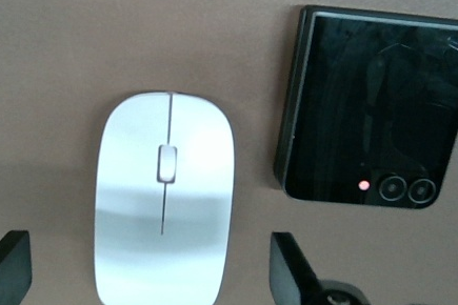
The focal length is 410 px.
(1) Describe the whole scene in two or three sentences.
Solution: A white computer mouse with a gray scroll wheel lies on a plain brownish surface. To its upper right is a glossy black device with rounded corners, two camera lenses and a small bright light, partly cut off by the edge of the photo. Dark gripper fingers show at the bottom left and bottom right.
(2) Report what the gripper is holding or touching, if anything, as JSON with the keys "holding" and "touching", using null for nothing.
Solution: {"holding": null, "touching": null}
(3) up or down in the cam view to aim at the mouse at (164, 204)
Solution: up
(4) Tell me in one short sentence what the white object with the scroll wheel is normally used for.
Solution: It is used to move the pointer and click on things on a computer.
